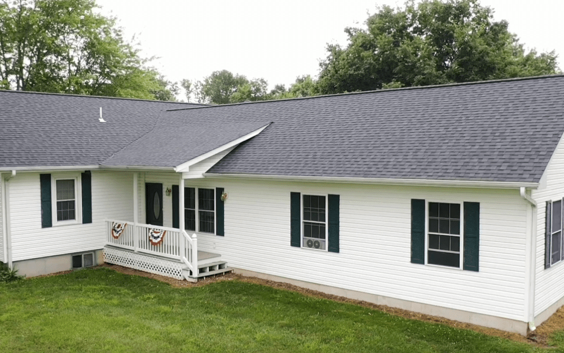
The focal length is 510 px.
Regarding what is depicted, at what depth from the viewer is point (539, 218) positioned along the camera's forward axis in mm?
9687

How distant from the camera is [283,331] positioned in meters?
9.38

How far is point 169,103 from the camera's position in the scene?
21.3 m

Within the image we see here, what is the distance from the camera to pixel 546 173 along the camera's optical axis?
908 cm

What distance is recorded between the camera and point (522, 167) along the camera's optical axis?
9.29 metres

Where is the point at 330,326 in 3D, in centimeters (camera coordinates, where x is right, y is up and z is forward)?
(90, -280, 959)

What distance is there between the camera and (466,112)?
38.8 ft

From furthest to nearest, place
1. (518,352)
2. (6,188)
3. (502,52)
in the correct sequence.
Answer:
(502,52) > (6,188) > (518,352)

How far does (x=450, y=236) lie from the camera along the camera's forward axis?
10.2 meters

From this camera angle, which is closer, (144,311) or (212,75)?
(144,311)

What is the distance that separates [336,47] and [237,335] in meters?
30.5

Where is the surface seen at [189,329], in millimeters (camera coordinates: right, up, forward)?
(-1702, -2812, 9369)

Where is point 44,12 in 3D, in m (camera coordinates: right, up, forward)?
(-15.62, 10.79, 33.52)

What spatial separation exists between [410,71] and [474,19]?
19.0 ft

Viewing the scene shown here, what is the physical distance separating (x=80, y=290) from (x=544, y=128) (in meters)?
10.8

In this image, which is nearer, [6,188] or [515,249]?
[515,249]

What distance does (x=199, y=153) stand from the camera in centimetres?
1328

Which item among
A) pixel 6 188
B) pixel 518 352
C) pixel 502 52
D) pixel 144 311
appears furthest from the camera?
pixel 502 52

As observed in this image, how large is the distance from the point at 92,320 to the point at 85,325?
336mm

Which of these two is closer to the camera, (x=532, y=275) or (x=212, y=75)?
(x=532, y=275)

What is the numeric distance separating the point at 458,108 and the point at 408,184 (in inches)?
117

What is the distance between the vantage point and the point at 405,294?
35.2 feet

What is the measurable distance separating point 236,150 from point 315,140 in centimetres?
234
